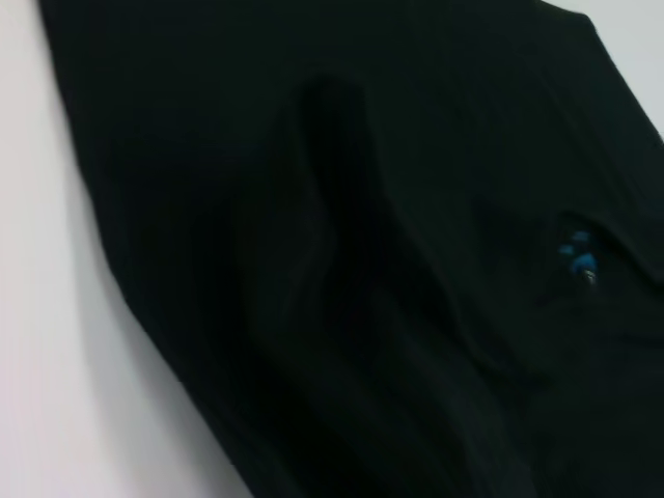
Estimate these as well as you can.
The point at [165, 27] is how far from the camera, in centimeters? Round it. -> Roughly 29 cm.
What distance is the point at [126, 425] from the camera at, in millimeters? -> Roughly 195 mm.
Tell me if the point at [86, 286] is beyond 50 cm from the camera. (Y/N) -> N.
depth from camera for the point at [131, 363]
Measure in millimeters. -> Roughly 206 mm.
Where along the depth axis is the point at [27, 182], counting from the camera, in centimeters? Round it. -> Roughly 22 cm.
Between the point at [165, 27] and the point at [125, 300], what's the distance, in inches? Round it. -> Roughly 5 in.
